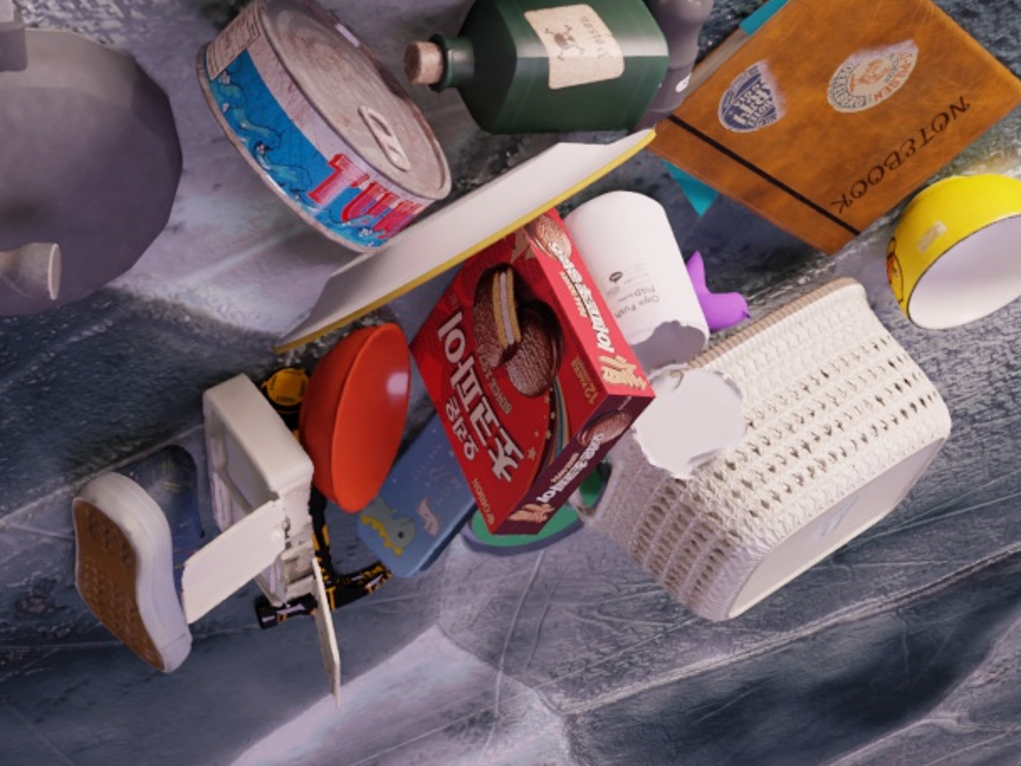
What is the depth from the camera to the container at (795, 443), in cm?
106.0
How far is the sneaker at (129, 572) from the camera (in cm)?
106.4
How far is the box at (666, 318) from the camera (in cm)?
94.8
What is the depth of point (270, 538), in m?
0.923
